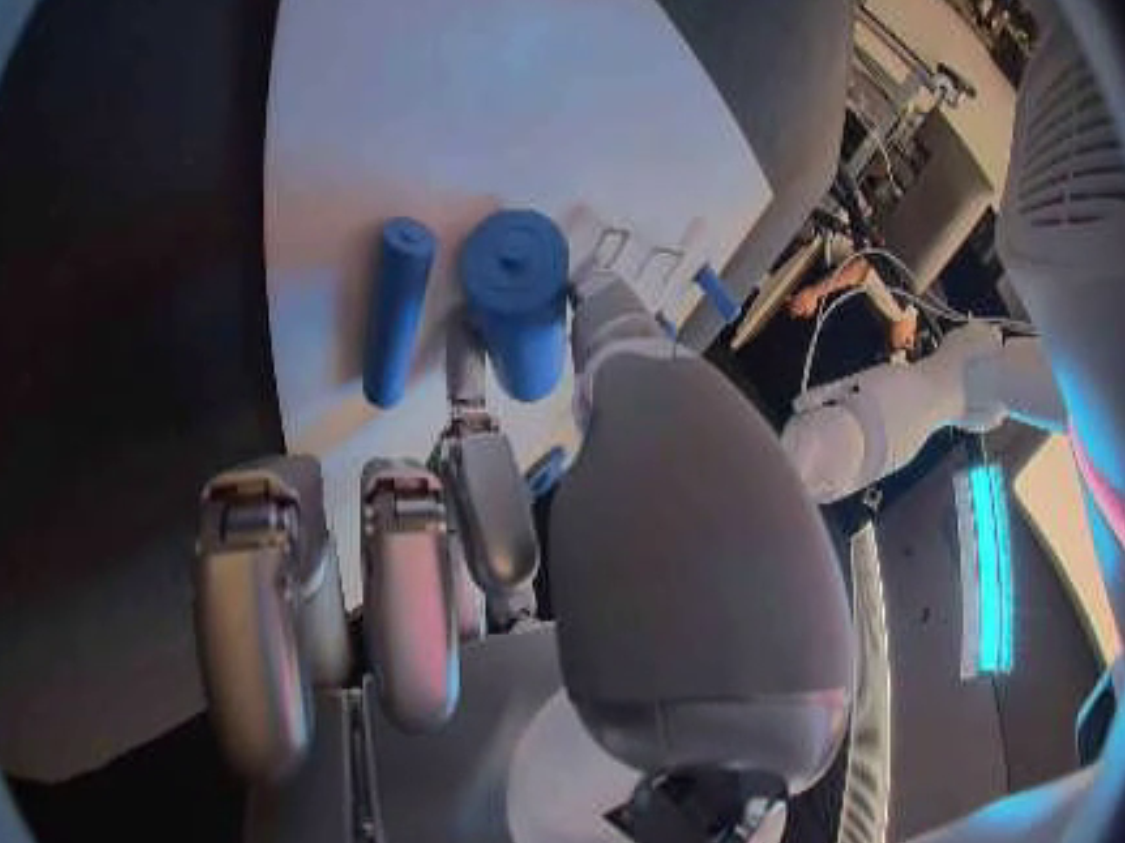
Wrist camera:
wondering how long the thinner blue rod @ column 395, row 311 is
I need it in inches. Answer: Around 1.8 inches
